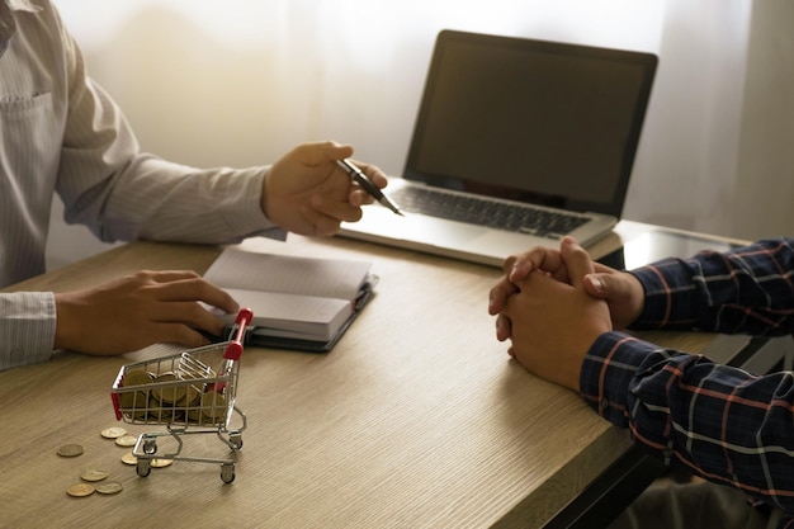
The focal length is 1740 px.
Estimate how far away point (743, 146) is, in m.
2.208
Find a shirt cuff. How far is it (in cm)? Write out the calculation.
Position in the image: (611, 374)
Endpoints: (603, 416), (622, 333)
Apparent size = √((622 - 603)² + (416 - 333)²) = 85 px
Real size ≈ 7.6 cm
Depth = focal length · real size / apparent size = 1740 · 7.6 / 85 = 155.6 cm
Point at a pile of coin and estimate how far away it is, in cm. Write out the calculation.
Position in the image: (171, 398)
Endpoints: (117, 391), (227, 406)
Apparent size = √((227 - 117)² + (406 - 391)²) = 111 px
Real size ≈ 9.0 cm
Depth = focal length · real size / apparent size = 1740 · 9.0 / 111 = 141.1 cm
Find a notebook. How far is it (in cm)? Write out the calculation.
Position in the image: (515, 149)
Endpoints: (353, 237), (655, 60)
Apparent size = √((655 - 353)² + (237 - 60)²) = 350 px
Real size ≈ 41.1 cm
Depth = focal length · real size / apparent size = 1740 · 41.1 / 350 = 204.3 cm
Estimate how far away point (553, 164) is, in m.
2.030
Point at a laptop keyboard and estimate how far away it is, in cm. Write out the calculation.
Position in the image: (486, 213)
Endpoints: (390, 195), (582, 223)
Apparent size = √((582 - 390)² + (223 - 195)²) = 194 px
Real size ≈ 22.3 cm
Depth = focal length · real size / apparent size = 1740 · 22.3 / 194 = 200.0 cm
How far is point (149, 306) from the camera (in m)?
1.612
